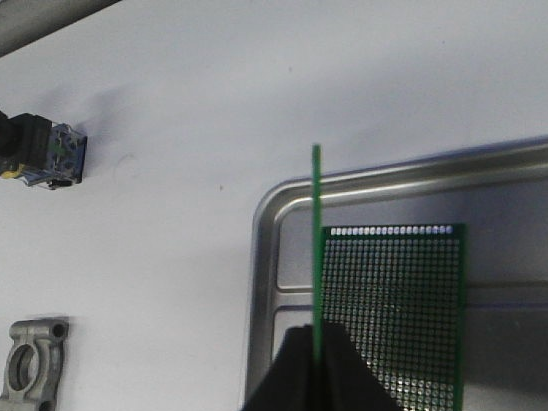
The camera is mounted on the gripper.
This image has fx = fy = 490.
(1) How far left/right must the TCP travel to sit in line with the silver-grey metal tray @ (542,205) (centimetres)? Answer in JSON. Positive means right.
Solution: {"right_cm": 7.8}
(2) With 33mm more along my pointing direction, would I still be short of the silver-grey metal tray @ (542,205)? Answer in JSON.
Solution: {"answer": true}
